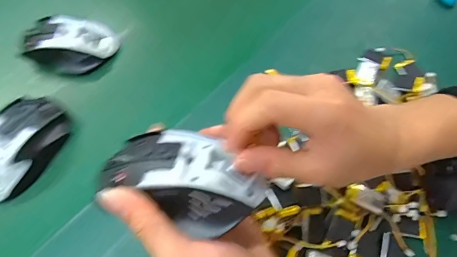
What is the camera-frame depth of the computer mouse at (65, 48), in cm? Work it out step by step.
Opposite edges: (22, 36), (117, 52)
Physical size across the view: about 12.0 cm
Size in the image = sqrt((117 - 22)^2 + (52 - 36)^2) = 96 px
Focal length: about 360 px
Depth = focal length * physical size / size in the image = 360 * 12.0 / 96 = 45.0 cm
